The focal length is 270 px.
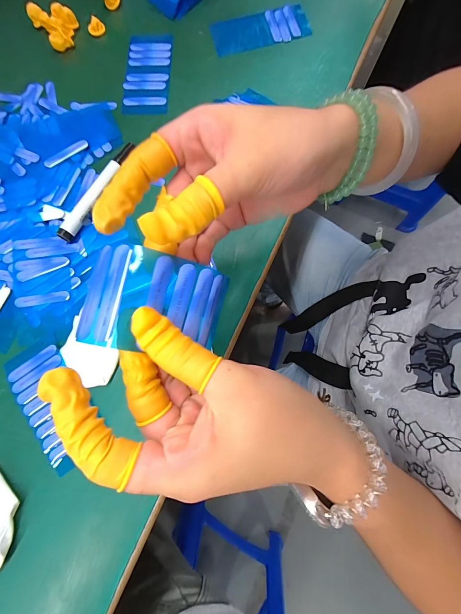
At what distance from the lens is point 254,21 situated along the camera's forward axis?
13.47 inches

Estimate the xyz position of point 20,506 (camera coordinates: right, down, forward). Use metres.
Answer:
(-0.181, 0.172, 0.229)

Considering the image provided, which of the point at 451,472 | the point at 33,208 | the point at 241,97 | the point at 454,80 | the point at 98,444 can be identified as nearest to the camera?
the point at 98,444

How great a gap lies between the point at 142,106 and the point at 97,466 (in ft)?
1.218

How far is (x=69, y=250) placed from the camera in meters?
0.271

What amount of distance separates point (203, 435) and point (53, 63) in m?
0.487

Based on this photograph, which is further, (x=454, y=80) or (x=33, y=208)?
(x=33, y=208)

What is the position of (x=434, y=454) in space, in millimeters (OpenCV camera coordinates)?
(153, 111, 200)

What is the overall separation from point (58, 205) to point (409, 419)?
0.396 metres

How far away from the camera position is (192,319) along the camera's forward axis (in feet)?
0.502

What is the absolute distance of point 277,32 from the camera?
0.334 meters

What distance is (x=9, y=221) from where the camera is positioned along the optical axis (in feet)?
0.908

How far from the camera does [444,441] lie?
0.198 m

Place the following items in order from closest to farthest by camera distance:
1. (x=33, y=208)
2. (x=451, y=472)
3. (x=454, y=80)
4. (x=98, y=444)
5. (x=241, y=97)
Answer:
(x=98, y=444)
(x=451, y=472)
(x=454, y=80)
(x=33, y=208)
(x=241, y=97)

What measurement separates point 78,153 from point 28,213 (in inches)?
3.39

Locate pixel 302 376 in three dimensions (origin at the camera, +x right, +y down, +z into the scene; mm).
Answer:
(123, 118, 454)

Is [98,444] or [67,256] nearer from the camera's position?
[98,444]

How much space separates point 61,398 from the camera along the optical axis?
112 millimetres

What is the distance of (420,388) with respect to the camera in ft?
0.799

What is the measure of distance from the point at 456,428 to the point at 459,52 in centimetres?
88.7

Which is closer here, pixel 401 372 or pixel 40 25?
pixel 401 372

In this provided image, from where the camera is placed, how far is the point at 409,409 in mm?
235

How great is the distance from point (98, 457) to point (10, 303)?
237mm
